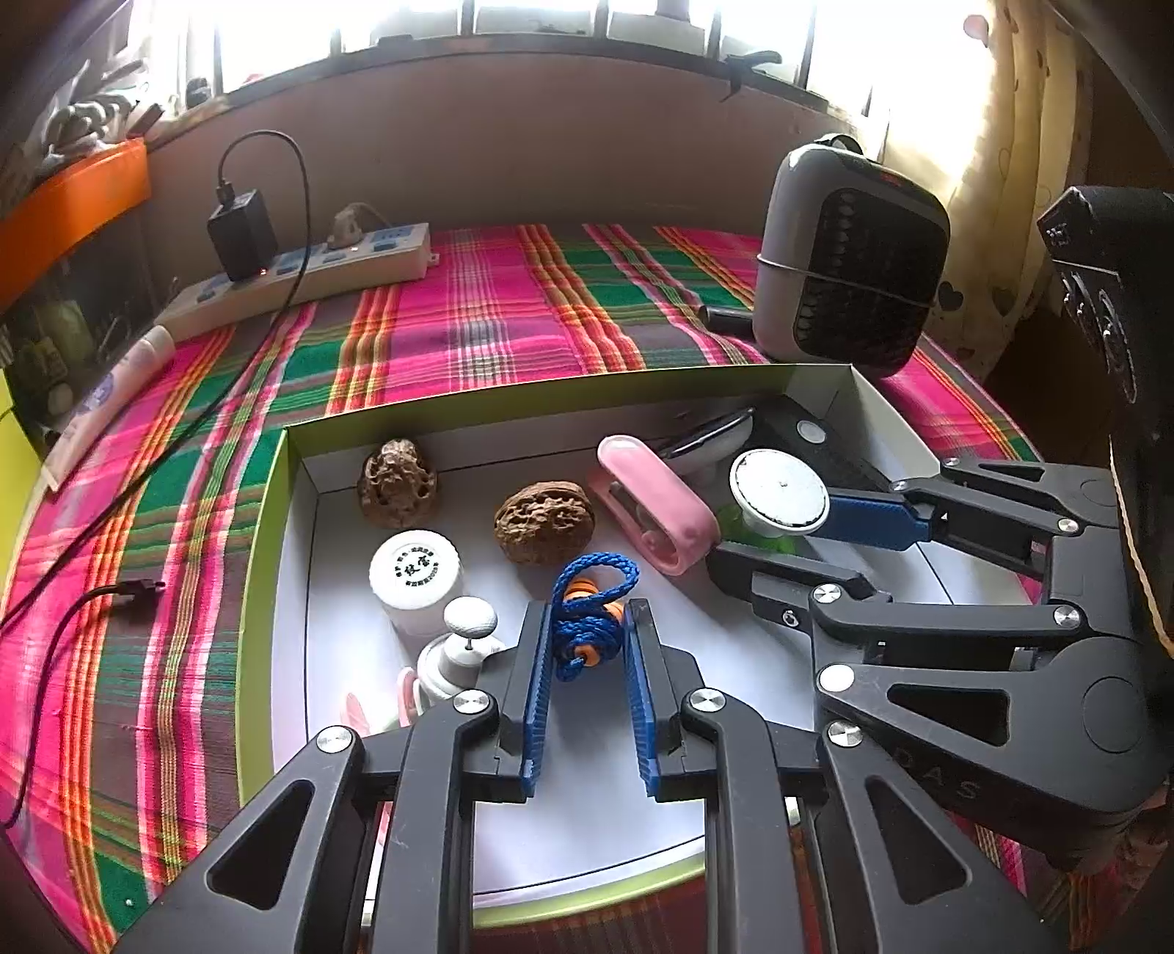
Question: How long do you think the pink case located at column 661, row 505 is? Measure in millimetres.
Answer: ~48 mm

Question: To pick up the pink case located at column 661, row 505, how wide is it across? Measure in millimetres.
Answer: ~25 mm

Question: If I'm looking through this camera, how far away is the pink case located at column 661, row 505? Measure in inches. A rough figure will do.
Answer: ~5 in

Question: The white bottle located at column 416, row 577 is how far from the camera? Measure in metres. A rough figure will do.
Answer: ~0.12 m

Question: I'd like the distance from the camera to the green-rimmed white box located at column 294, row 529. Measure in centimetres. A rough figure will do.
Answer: ~13 cm

